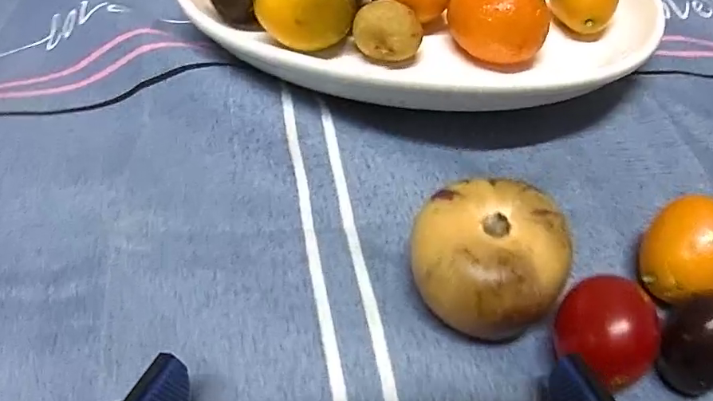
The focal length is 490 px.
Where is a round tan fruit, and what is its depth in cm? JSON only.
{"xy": [488, 243], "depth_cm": 12.0}
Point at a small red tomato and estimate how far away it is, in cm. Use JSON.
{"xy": [608, 322], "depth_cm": 11.0}
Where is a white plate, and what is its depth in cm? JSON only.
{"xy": [444, 81], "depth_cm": 15.0}
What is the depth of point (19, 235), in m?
0.150
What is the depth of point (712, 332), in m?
0.107
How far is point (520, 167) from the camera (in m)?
0.175
